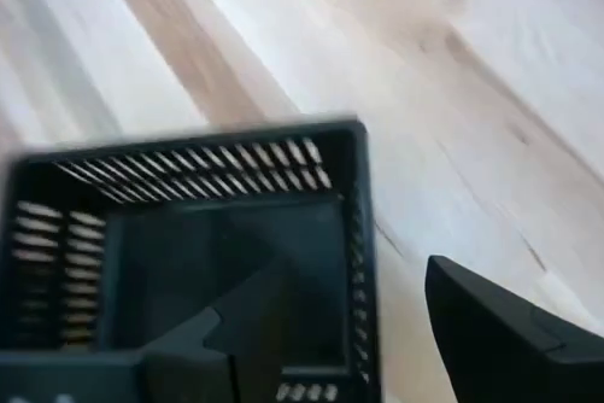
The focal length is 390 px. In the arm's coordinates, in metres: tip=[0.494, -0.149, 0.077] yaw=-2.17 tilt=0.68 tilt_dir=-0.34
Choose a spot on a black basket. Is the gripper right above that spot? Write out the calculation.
Black basket: at (140, 221)
Going straight down, the gripper lands at: (367, 283)
Gap right in the picture ≈ -0.126 m
Gap up in the picture ≈ 0.040 m
Picture right, in the arm's axes = (cos(yaw), sin(yaw)) = (cos(-2.17), sin(-2.17)) = (-0.564, -0.826)
Picture up, in the arm's axes = (-sin(yaw), cos(yaw)) = (0.826, -0.564)
Move = gap right · picture right + gap up · picture up = -0.126 · (-0.564, -0.826) + 0.040 · (0.826, -0.564) = (0.104, 0.082) m
New position = tip + move = (0.494, -0.149) + (0.104, 0.082) = (0.598, -0.067) m
Distance to move = √(0.104² + 0.082²) = 0.132 m
Lined up (within 0.02 m)? 0.132 ≥ 0.02, so no
